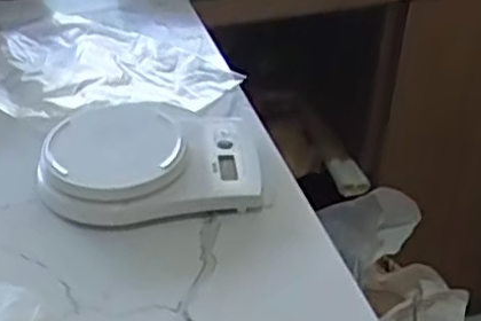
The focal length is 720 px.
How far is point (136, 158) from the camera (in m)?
0.617
